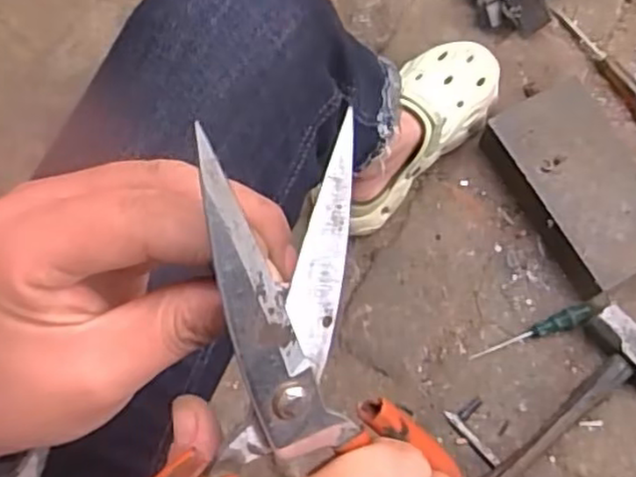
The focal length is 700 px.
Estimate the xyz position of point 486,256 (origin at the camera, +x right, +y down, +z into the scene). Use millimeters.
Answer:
(185, 20, 768)

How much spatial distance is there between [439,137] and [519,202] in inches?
5.31

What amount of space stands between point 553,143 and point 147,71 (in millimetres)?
526

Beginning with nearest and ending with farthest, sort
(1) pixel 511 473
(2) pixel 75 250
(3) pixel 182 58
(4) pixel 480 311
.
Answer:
(2) pixel 75 250
(3) pixel 182 58
(1) pixel 511 473
(4) pixel 480 311

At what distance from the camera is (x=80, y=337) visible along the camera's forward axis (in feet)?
0.68

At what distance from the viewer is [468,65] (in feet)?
2.52

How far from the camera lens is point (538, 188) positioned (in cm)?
73.9

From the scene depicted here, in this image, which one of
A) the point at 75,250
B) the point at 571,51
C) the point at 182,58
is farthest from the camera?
the point at 571,51

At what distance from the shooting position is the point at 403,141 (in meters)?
0.72

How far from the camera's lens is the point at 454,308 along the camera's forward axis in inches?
29.76

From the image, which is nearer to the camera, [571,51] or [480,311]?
[480,311]

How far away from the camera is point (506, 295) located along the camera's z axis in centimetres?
75.6

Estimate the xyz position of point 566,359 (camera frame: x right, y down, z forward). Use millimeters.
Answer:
(258, 126, 726)

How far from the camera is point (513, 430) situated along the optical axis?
2.351 ft

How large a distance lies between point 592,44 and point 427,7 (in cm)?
20.3

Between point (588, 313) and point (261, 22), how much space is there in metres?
0.53

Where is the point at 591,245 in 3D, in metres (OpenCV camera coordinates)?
(0.278, 0.007, 0.707)

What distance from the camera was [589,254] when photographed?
0.70 metres

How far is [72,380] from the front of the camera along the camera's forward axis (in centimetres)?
20.7

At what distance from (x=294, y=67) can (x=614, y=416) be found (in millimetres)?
543

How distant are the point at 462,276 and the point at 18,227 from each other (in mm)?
620

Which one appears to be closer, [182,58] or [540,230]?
[182,58]
